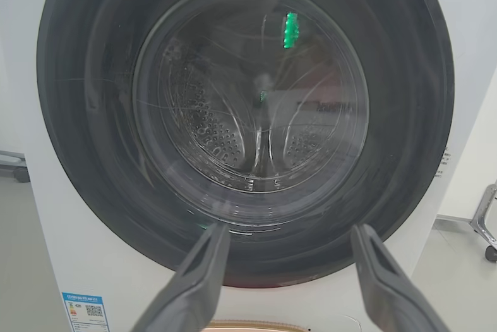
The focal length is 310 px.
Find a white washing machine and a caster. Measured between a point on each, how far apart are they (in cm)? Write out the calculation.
White washing machine: at (235, 86), depth ≈ 40.1 cm
Caster: at (493, 255), depth ≈ 99.1 cm
Difference in the image plane ≈ 79.7 cm
Depth difference = 99.1 − 40.1 = 59.0 cm
Total distance = √(difference in the image plane² + depth difference²) = √(79.7² + 59.0²) = 99.2 cm
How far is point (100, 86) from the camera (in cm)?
34.1
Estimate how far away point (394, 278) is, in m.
0.083
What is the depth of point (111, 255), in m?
0.450
